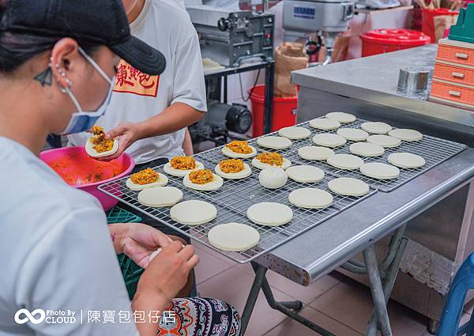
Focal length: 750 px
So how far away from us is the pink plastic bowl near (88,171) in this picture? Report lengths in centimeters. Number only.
256.5
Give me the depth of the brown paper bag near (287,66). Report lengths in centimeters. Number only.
411.5
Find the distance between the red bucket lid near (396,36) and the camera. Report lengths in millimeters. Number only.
4649
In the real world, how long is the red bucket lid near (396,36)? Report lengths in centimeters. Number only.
42.8
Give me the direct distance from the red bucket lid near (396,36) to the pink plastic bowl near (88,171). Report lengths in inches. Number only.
106.2
